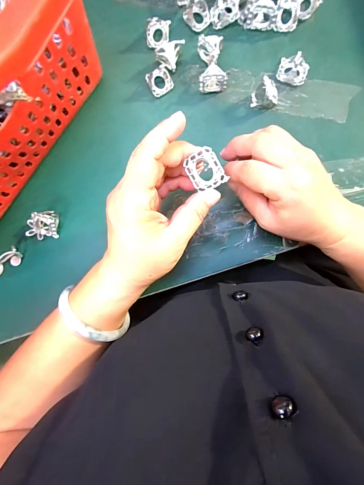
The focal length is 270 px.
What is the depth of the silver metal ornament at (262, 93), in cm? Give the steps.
Opposite edges: (264, 74), (264, 108)
True size ≈ 3.7 cm
Size in the image = 108 − 74 = 34 px
Depth = focal length × true size / size in the image = 270 × 3.7 / 34 = 29.4 cm
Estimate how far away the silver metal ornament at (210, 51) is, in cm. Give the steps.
Opposite edges: (208, 35), (208, 65)
True size ≈ 3.4 cm
Size in the image = 65 − 35 = 30 px
Depth = focal length × true size / size in the image = 270 × 3.4 / 30 = 30.6 cm
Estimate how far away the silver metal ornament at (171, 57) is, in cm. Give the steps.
Opposite edges: (172, 40), (172, 72)
True size ≈ 3.6 cm
Size in the image = 72 − 40 = 32 px
Depth = focal length × true size / size in the image = 270 × 3.6 / 32 = 30.4 cm
